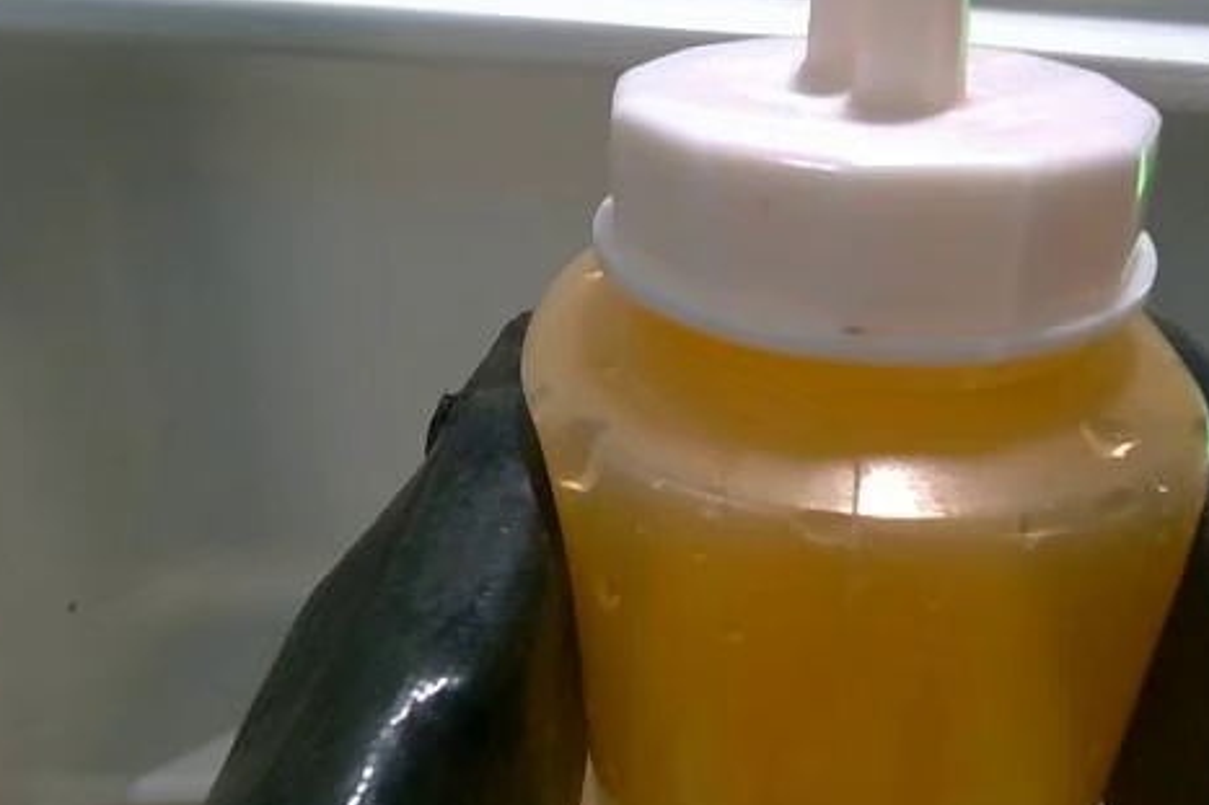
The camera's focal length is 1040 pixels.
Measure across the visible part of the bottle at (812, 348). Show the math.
Physical size ≈ 4.1 cm
Opposite edges: (527, 375), (1143, 318)
Size in pixels = √((1143 − 527)² + (375 − 318)²) = 619 px
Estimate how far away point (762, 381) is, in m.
0.059
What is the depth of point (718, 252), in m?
0.058
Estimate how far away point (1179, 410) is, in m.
0.065
